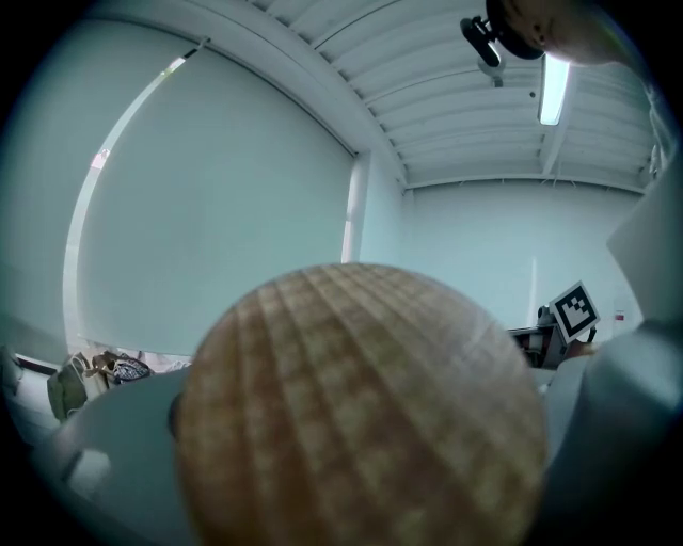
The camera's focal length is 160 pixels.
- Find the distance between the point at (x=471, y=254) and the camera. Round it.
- Approx. 5 ft.
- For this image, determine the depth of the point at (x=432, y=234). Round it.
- Approx. 6 ft.
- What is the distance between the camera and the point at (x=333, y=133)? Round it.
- Approx. 4 ft.
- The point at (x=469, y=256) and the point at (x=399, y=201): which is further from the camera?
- The point at (x=399, y=201).
